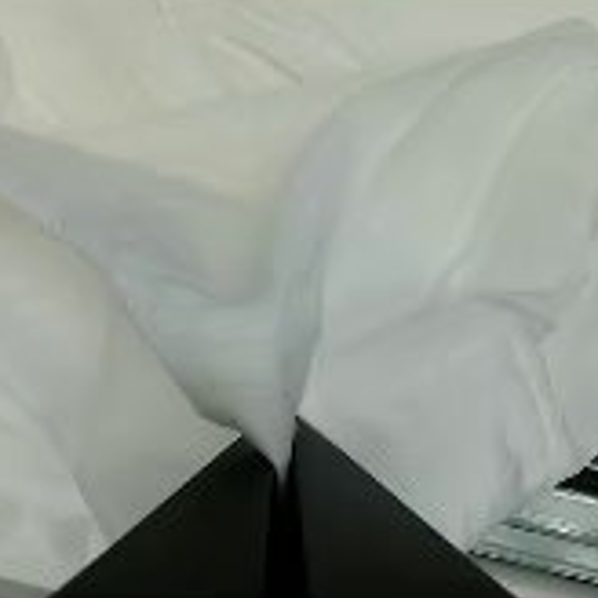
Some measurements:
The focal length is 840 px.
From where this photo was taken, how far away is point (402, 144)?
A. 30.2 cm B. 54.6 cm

A

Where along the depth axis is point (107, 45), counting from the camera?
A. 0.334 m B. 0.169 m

A

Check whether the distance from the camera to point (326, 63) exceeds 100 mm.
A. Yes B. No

A

